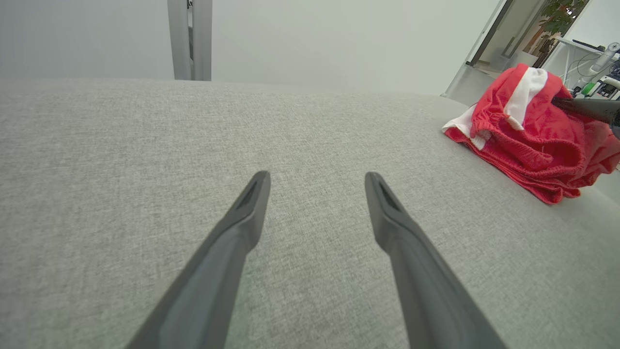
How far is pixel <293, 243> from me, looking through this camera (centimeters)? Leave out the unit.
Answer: 12.6
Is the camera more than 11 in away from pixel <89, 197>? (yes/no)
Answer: No.
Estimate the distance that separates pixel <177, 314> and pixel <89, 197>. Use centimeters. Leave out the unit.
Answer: 10.5
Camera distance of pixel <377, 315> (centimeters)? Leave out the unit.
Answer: 11.0
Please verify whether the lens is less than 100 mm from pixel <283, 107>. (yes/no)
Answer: No.
